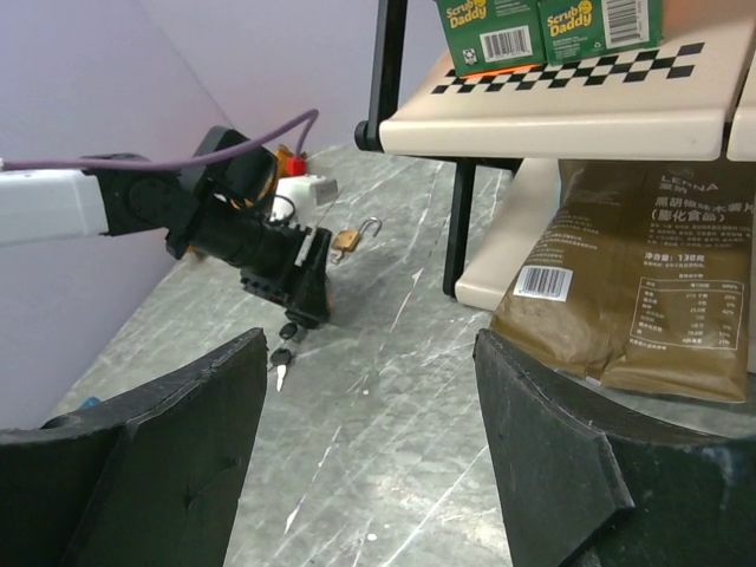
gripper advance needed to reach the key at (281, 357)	213 mm
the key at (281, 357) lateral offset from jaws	left by 126 mm
